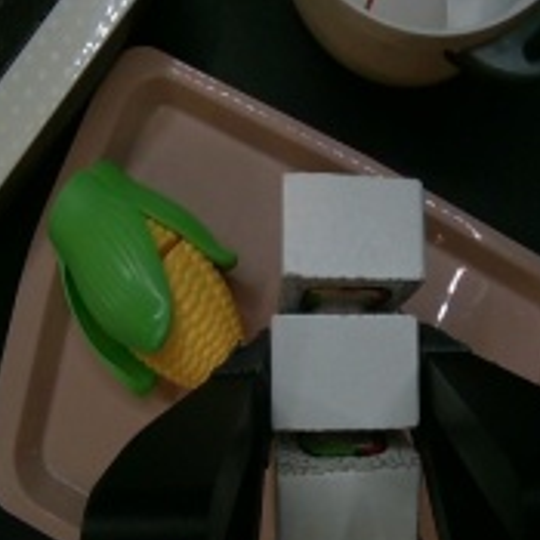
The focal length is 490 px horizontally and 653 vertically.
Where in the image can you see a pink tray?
[504,297]

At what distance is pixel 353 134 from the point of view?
0.748 feet

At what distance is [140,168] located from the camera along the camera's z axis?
0.226 m

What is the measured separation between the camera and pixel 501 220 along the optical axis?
21.8cm

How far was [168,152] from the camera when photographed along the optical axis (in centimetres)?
22.6

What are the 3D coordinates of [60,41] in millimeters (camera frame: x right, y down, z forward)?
(-83, -68, 201)

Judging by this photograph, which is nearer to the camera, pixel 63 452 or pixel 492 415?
pixel 492 415

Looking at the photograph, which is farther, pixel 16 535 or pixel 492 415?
pixel 16 535

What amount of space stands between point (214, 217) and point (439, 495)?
14.1 cm

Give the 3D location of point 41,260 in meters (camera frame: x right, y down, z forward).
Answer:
(-0.094, -0.003, 0.209)

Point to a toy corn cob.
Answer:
[140,273]

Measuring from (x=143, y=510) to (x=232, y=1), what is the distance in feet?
0.684

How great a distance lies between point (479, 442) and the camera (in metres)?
0.083

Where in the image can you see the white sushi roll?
(347,513)

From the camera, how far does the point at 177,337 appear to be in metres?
0.183

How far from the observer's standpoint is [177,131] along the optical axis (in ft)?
0.744

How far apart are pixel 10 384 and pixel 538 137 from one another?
0.815 ft

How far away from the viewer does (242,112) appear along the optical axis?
21.7cm

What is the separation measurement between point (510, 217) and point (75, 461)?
0.693 ft
